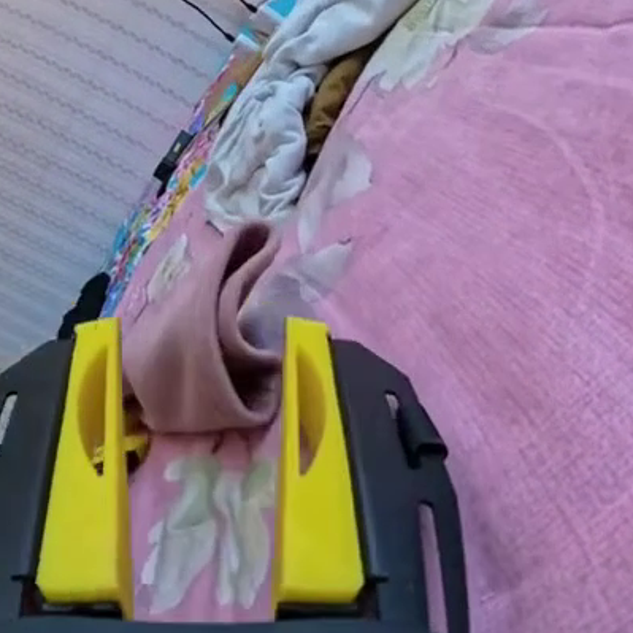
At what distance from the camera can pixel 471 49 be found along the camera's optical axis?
0.263 metres

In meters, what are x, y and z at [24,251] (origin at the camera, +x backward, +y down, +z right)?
(-1.917, -0.345, -1.471)

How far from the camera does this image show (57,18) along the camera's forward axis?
142.6 centimetres

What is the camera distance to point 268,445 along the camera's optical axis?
0.248m

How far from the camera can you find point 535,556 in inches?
4.10

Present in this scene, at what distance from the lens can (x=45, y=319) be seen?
216.3 cm

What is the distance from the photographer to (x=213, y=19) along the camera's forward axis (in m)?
1.666

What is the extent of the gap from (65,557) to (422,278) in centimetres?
18.5

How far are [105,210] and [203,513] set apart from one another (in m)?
2.061

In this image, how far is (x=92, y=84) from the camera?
1.632m

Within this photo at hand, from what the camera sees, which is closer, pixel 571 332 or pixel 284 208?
pixel 571 332

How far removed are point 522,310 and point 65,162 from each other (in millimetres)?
2147

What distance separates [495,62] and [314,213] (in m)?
0.168

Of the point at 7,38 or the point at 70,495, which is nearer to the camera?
the point at 70,495

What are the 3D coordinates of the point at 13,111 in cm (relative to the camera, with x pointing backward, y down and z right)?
(-155.5, -95.2, -131.3)

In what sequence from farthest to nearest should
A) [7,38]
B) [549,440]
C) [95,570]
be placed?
[7,38] > [549,440] > [95,570]

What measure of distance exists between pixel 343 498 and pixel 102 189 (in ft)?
7.190

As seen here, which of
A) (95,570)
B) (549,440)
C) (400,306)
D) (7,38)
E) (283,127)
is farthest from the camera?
(7,38)

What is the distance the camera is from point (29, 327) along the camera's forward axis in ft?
7.081

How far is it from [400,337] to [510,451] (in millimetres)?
82

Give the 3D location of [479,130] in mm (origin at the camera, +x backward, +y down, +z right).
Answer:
(-223, -96, 90)

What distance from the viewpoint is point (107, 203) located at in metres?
1.953

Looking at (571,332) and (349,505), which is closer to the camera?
(349,505)
